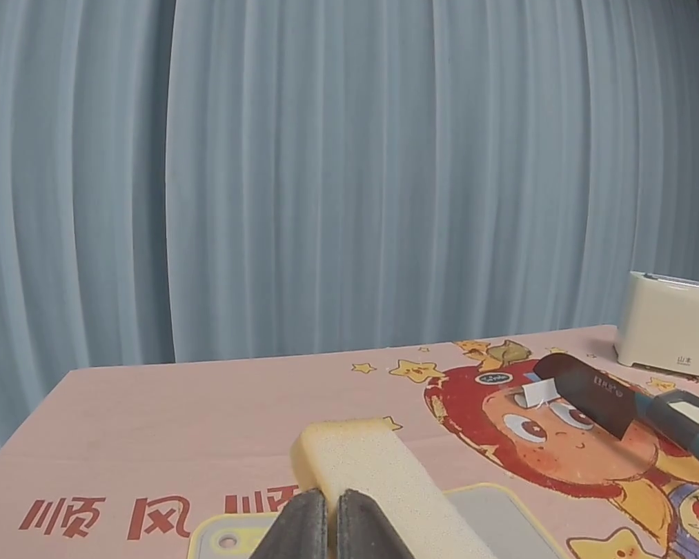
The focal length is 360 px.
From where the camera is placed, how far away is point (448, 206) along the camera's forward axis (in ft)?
3.893

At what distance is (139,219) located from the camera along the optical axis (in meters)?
0.878

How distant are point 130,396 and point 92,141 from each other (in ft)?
2.558

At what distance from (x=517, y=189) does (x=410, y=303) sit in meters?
0.612

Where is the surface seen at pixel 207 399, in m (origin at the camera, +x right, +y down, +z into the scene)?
(-0.177, 0.148, 0.412)

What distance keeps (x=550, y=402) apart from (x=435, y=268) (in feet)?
2.596

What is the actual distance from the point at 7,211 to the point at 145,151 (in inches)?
17.82

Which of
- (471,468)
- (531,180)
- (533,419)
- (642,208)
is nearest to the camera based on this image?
(471,468)

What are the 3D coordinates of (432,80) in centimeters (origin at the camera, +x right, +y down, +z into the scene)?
(27.7, -65.2, 110.0)

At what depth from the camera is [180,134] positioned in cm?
87.1

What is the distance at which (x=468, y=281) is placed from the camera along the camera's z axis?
4.158ft

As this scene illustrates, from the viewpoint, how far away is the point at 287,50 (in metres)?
0.970

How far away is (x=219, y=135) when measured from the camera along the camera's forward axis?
0.938 metres

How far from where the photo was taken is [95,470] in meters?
0.255

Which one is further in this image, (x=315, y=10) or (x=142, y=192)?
(x=315, y=10)

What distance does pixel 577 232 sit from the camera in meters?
1.425

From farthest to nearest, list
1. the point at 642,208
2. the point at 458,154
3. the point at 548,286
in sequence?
the point at 642,208 → the point at 548,286 → the point at 458,154

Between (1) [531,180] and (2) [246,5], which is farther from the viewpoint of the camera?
(1) [531,180]

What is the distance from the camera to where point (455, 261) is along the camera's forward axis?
124.9 centimetres

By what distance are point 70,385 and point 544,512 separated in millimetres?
590

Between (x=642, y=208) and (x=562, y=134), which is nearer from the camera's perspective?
(x=562, y=134)

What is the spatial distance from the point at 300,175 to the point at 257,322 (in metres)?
0.452

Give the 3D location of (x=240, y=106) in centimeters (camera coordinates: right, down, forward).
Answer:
(-29.3, -48.5, 92.7)
